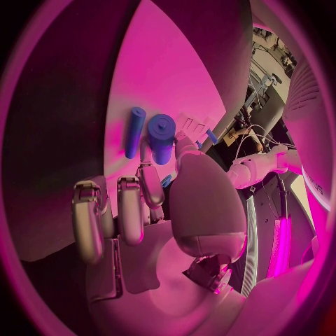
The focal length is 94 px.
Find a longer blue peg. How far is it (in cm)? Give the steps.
Location: (134, 132)
Edge pixels: (129, 158), (139, 107)
Span in pixels = √((139 - 129)² + (158 - 107)²) = 52 px
Actual span ≈ 5.0 cm
Depth = focal length · actual span / span in pixels = 94 · 5.0 / 52 = 9.0 cm
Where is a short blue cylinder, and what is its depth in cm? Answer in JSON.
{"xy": [162, 139], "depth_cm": 11.1}
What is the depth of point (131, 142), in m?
0.10
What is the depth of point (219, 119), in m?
0.30
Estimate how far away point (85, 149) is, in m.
0.08
